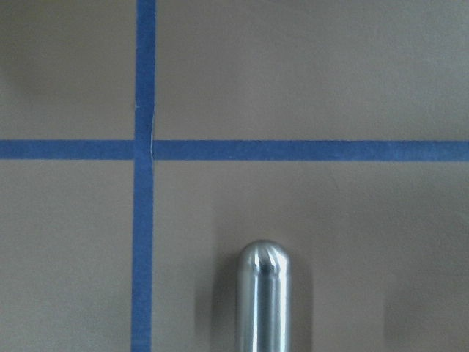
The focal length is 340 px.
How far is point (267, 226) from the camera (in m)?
0.162
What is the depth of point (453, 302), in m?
0.157
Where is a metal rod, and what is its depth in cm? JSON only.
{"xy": [262, 309], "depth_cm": 14.6}
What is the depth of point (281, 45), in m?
0.164
